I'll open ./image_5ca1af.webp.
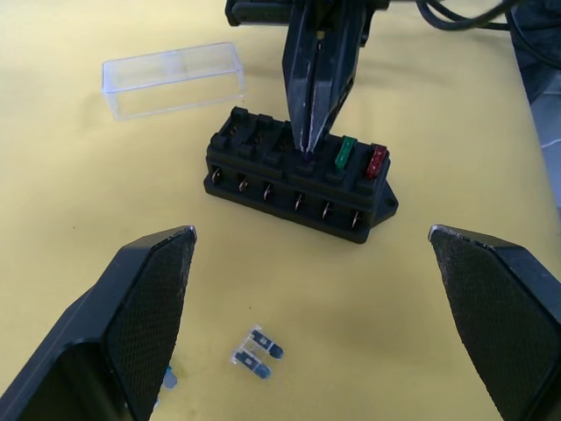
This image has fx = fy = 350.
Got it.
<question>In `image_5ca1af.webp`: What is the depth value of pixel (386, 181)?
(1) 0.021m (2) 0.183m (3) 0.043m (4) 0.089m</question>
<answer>2</answer>
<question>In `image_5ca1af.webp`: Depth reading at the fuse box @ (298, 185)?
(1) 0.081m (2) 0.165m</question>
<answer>2</answer>
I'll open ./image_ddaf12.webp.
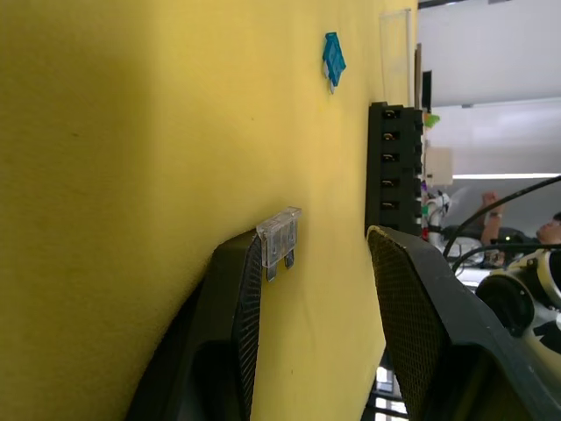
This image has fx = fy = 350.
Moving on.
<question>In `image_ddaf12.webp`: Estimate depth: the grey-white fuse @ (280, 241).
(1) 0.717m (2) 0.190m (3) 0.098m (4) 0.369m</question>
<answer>3</answer>
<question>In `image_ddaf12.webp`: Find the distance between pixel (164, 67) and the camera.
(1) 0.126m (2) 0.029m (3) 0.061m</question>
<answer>3</answer>
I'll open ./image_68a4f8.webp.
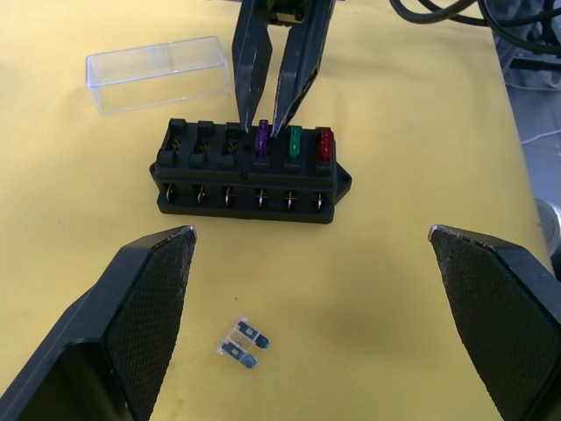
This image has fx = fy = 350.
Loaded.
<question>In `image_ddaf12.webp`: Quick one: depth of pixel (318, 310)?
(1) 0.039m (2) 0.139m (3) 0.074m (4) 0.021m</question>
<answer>2</answer>
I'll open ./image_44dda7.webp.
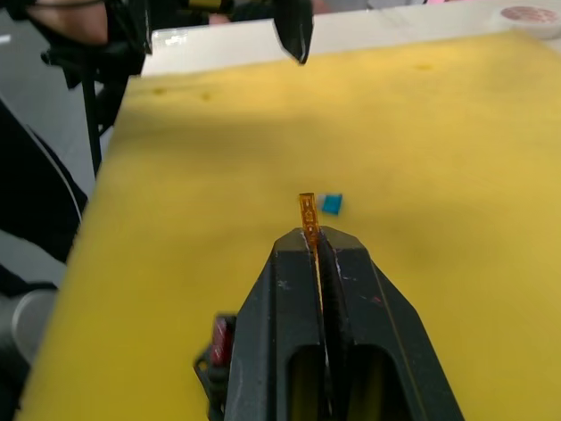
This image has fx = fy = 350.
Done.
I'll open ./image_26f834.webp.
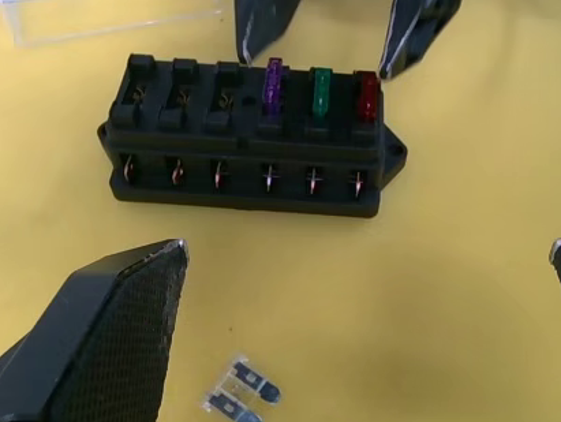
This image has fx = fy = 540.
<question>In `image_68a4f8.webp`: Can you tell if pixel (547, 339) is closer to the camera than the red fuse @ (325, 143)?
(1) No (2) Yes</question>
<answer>2</answer>
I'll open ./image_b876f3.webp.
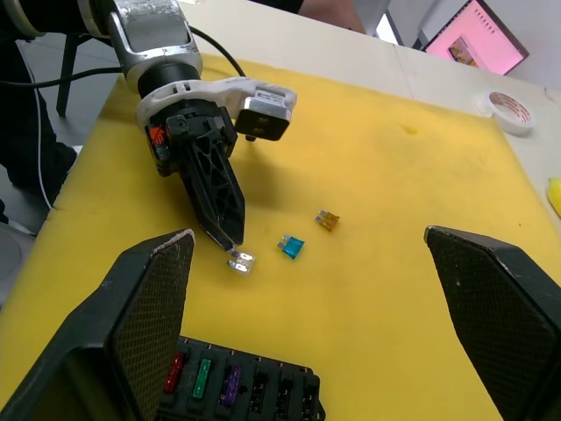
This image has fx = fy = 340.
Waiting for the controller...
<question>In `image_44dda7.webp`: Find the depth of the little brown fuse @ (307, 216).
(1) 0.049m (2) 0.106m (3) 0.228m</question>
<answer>2</answer>
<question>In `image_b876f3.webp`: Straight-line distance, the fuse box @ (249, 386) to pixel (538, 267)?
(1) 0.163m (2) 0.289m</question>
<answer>1</answer>
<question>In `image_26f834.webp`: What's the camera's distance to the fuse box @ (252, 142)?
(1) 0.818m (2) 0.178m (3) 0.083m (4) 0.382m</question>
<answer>2</answer>
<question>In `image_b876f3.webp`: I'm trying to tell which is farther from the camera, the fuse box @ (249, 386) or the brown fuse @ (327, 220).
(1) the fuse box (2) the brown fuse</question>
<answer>2</answer>
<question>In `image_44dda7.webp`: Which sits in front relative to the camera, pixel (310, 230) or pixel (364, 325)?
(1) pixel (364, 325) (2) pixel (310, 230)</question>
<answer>1</answer>
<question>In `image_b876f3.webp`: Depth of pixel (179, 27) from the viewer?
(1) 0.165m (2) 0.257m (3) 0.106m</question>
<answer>2</answer>
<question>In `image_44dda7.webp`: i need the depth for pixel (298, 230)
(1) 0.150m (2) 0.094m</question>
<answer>2</answer>
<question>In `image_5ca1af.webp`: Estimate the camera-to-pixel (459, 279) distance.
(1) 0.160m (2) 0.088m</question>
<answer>2</answer>
